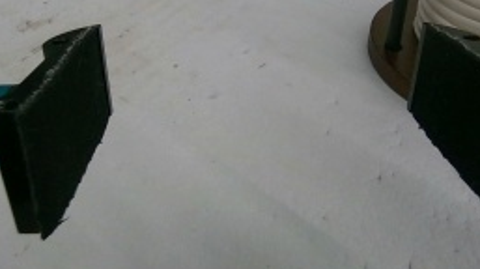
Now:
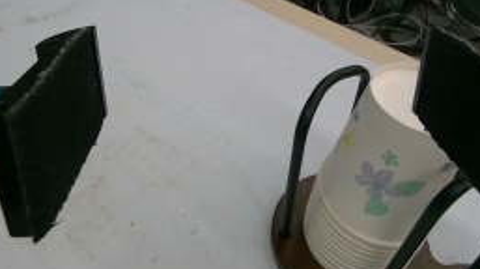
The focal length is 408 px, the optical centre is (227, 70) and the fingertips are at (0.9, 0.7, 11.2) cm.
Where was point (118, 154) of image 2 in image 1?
[146, 8]
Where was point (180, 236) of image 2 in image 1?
[244, 71]
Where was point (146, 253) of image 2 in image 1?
[202, 90]
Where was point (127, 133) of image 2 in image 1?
out of view
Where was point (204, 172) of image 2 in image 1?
[262, 14]
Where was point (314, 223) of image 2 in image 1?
[445, 1]
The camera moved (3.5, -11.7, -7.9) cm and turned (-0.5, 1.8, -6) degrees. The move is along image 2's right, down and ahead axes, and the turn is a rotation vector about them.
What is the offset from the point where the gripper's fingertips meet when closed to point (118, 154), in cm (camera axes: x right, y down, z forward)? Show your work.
Match in image 1: (146, 8)
Lens distortion: small
Corrected for the turn = (146, 8) rotated by (0.5, -1.8, 6) degrees = (140, -5)
Parallax in y = -5 - 154 = -159 px
Pixels from centre = -5 - 70 = -75 px
Depth = (focal length · move down - pixels from centre · move ahead) / parallax = (408 · (-11.7) - (-75) · (-7.9)) / (-159) = (-4773.6 - 592.5) / (-159) = -5366.1 / (-159) = 33.7 cm
Right of the camera = (x - centre x) · depth / focal length = (118 - 227) · 33.7 / 408 = -9.0 cm
Down from the camera = (y - centre y) · depth / focal length = (154 - 70) · 33.7 / 408 = 6.9 cm
From the fingertips = (right, down, depth) - fingertips = (-9.0, 6.9, 33.7) - (0.9, 0.7, 11.2) = (-9.9, 6.2, 22.5) cm
Between the fingers? no
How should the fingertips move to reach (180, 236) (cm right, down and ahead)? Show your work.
Match in image 1: (244, 71)
Lens distortion: small
Corrected for the turn = (244, 71) rotated by (0.5, -1.8, 6) degrees = (231, 69)
Parallax in y = 69 - 236 = -167 px
Pixels from centre = 69 - 70 = -1 px
Depth = (focal length · move down - pixels from centre · move ahead) / parallax = (408 · (-11.7) - (-1) · (-7.9)) / (-167) = (-4773.6 - 7.9) / (-167) = -4781.5 / (-167) = 28.6 cm
Right of the camera = (x - centre x) · depth / focal length = (180 - 227) · 28.6 / 408 = -3.3 cm
Down from the camera = (y - centre y) · depth / focal length = (236 - 70) · 28.6 / 408 = 11.6 cm
From the fingertips = (right, down, depth) - fingertips = (-3.3, 11.6, 28.6) - (0.9, 0.7, 11.2) = (-4.2, 10.9, 17.4) cm
Between the fingers? no
